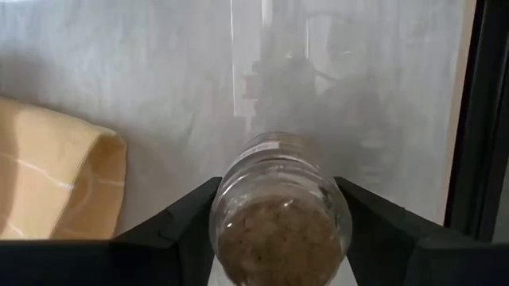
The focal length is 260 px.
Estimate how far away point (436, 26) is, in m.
0.104
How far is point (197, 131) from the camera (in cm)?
11.8
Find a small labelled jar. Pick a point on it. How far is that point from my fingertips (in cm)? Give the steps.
Where the fingertips would meet: at (280, 190), depth ≈ 11.0 cm
Small labelled jar: at (280, 230), depth ≈ 6.5 cm
Forward = object depth − fingertip depth = 6.5 − 11.0 = -4.5 cm
Right of the fingertips ≈ -0.4 cm
Down from the fingertips ≈ 0.3 cm
Total distance = √(forward² + right² + down²) = √((-4.5)² + (-0.4)² + 0.3²) = 4.5 cm
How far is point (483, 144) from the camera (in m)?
0.112
